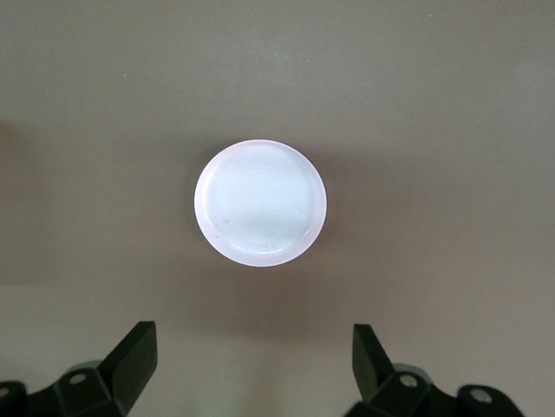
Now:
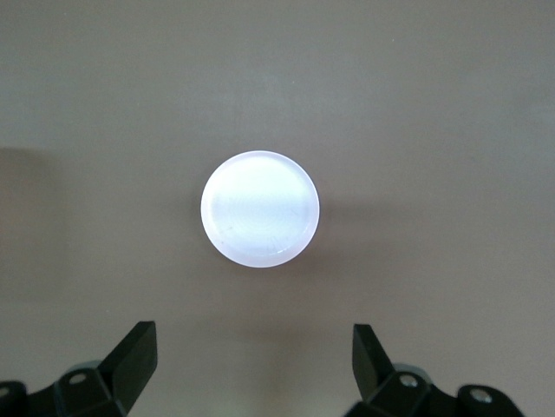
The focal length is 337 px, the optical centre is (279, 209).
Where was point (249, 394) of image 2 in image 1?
[239, 389]
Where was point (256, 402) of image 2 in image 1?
[246, 397]
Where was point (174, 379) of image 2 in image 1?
[162, 370]
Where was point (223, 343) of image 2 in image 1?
[214, 339]
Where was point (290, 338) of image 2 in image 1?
[284, 337]
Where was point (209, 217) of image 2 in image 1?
[203, 209]
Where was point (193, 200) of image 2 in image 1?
[187, 188]
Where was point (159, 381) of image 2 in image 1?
hidden
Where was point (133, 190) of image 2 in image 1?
[120, 174]
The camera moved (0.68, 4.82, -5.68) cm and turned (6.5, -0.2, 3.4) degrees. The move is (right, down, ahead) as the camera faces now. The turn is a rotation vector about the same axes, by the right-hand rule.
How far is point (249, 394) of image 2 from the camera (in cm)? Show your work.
Same point in image 1: (239, 389)
Lens distortion: small
Corrected for the turn = (239, 389) rotated by (-6.5, 0.2, -3.4) degrees = (250, 444)
Shift in y = 444 − 394 = 50 px
Pixels from centre = 444 − 209 = 235 px
Depth = (focal length × move down − pixels from centre × move ahead) ÷ shift = (337 × 4.82 − 235 × (-5.68)) ÷ 50 = (1624.34 − (-1334.8)) ÷ 50 = 2959.14 ÷ 50 = 59.2 cm
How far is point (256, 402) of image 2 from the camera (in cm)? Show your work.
Same point in image 1: (246, 397)
Lens distortion: small
Corrected for the turn = (246, 397) rotated by (-6.5, 0.2, -3.4) degrees = (258, 452)
Shift in y = 452 − 402 = 50 px
Pixels from centre = 452 − 209 = 243 px
Depth = (focal length × move down − pixels from centre × move ahead) ÷ shift = (337 × 4.82 − 243 × (-5.68)) ÷ 50 = (1624.34 − (-1380.24)) ÷ 50 = 3004.58 ÷ 50 = 60.1 cm
